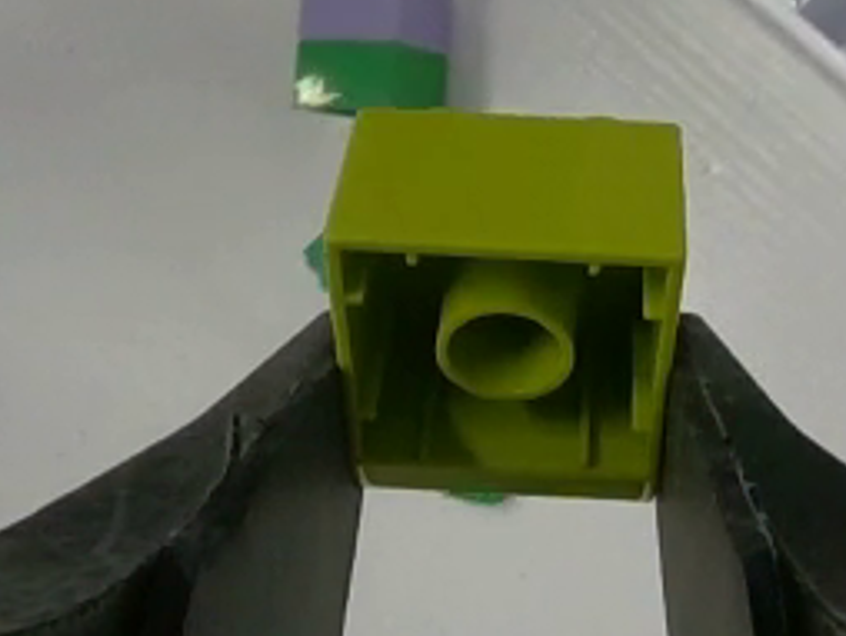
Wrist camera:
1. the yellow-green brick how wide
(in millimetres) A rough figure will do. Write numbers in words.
Thirty-two millimetres
